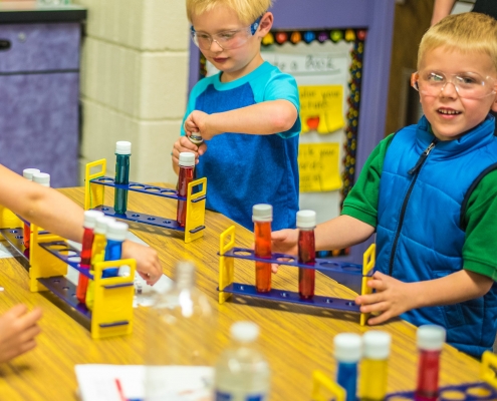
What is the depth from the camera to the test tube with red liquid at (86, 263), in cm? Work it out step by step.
Edge pixels: (94, 210), (77, 298)
True size parallel to the image plane ≈ 14.8 cm
Size in pixels = √((94 - 77)² + (298 - 210)²) = 90 px
Focal length ≈ 1420 px
Distance = focal length × true size / size in pixels = 1420 × 14.8 / 90 = 233.5 cm
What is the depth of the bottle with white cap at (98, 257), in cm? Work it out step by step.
Edge pixels: (108, 216), (86, 305)
True size parallel to the image plane ≈ 15.0 cm
Size in pixels = √((108 - 86)² + (305 - 216)²) = 92 px
Distance = focal length × true size / size in pixels = 1420 × 15.0 / 92 = 231.5 cm
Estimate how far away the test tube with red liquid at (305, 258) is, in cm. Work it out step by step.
Edge pixels: (306, 209), (306, 299)
True size parallel to the image plane ≈ 15.2 cm
Size in pixels = 299 - 209 = 90 px
Distance = focal length × true size / size in pixels = 1420 × 15.2 / 90 = 239.8 cm
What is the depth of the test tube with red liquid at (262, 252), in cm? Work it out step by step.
Edge pixels: (262, 203), (262, 292)
True size parallel to the image plane ≈ 15.2 cm
Size in pixels = 292 - 203 = 89 px
Distance = focal length × true size / size in pixels = 1420 × 15.2 / 89 = 242.5 cm
